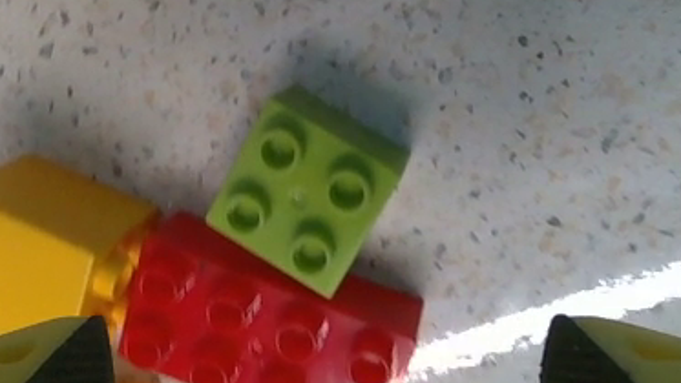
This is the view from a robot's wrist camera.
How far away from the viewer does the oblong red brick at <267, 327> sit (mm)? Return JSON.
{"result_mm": 154}
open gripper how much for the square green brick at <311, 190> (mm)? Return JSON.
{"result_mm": 31}
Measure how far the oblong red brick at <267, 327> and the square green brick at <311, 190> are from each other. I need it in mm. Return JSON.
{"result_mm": 33}
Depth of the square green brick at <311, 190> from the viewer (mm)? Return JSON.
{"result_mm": 147}
